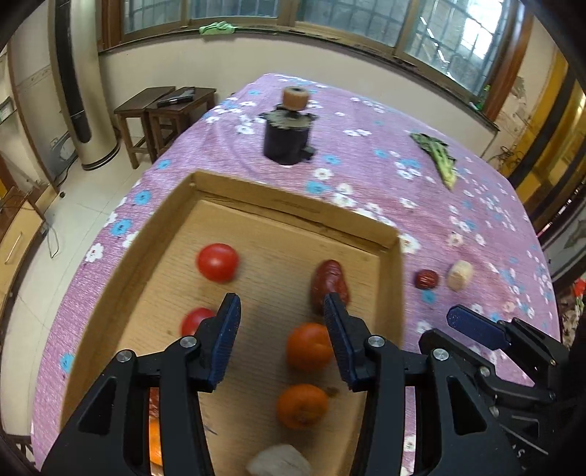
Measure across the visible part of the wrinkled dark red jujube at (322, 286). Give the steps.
Physical size ≈ 2.9 cm
Opposite edges: (310, 290), (346, 281)
Size in the image = √((346 − 310)² + (290 − 281)²) = 37 px
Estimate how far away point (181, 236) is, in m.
0.19
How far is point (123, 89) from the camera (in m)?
1.07
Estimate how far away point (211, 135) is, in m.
0.27
